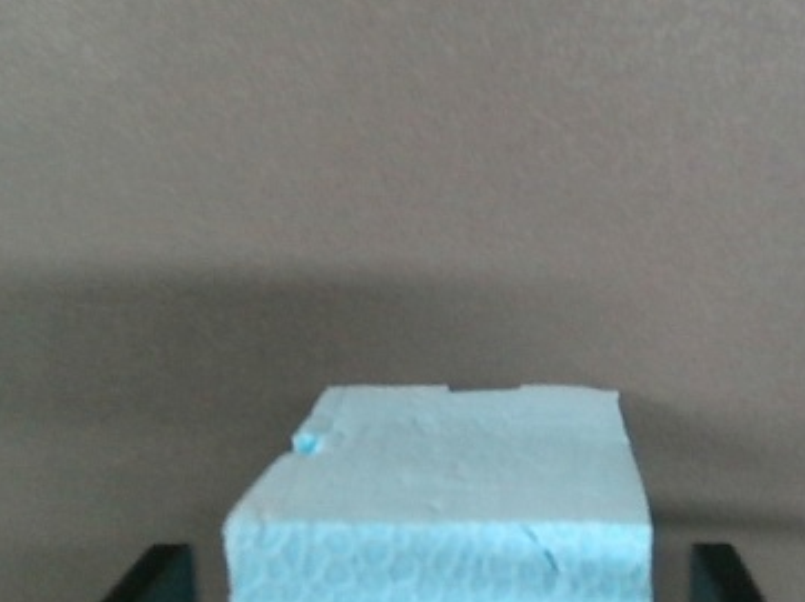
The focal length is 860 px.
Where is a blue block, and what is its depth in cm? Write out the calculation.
Location: (443, 580)
Endpoints: (232, 594), (650, 594)
Size in the image = 650 − 232 = 418 px
True size ≈ 5.6 cm
Depth = focal length × true size ÷ size in the image = 860 × 5.6 ÷ 418 = 11.5 cm
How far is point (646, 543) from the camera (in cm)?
11.3
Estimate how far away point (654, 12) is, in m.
0.165
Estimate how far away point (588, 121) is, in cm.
16.8
